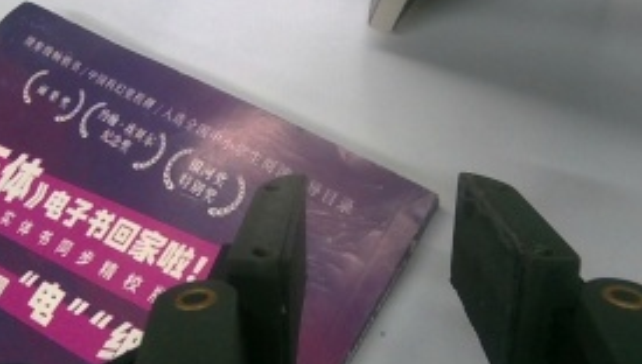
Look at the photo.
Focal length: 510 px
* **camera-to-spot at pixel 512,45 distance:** 5.9 inches
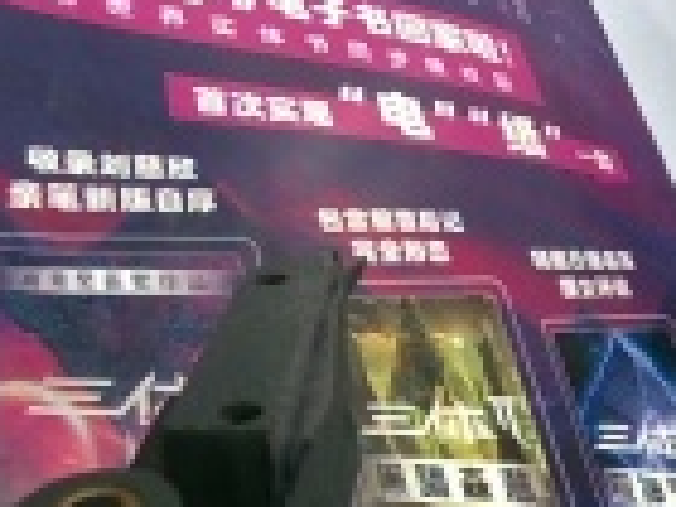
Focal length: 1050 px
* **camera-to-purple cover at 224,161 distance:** 6.6 inches
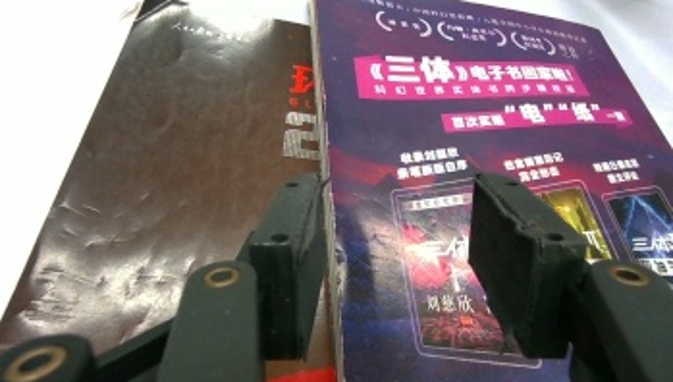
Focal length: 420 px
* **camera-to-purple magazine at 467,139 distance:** 6.6 inches
